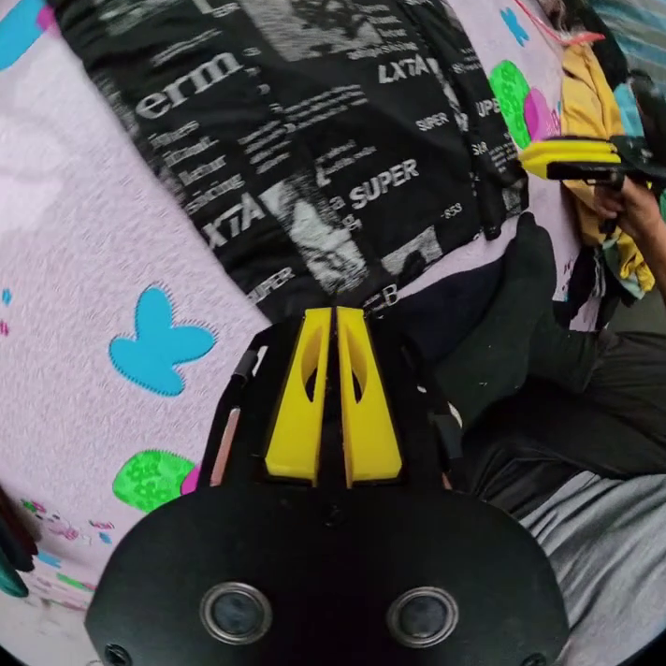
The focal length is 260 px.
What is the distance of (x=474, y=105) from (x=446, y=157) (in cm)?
9.4

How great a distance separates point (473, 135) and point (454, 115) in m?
0.036

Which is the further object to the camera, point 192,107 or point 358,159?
point 358,159

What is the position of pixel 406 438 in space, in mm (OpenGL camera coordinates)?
(21, -30, -72)

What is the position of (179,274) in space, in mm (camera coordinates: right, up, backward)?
(-134, 50, -204)

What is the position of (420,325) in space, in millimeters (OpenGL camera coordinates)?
(103, 8, -302)

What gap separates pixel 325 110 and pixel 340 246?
125 millimetres

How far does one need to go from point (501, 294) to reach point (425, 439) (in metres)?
0.345

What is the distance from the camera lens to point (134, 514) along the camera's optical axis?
0.286 meters

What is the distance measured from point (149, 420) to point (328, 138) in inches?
13.23

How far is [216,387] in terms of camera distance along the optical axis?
257 mm

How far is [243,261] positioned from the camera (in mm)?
213

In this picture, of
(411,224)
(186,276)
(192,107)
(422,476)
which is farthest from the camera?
(411,224)

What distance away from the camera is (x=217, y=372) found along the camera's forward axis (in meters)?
0.251

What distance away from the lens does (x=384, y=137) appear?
8.19 inches

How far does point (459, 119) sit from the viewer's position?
0.229m

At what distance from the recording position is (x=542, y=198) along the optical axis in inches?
14.11

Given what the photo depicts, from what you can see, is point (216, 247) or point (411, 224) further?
point (411, 224)

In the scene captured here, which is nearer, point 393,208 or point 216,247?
point 216,247

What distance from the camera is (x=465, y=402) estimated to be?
305 mm

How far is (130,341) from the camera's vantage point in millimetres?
206

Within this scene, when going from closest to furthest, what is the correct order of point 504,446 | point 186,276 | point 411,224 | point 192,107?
point 192,107 → point 186,276 → point 411,224 → point 504,446

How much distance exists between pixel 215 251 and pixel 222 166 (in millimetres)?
70
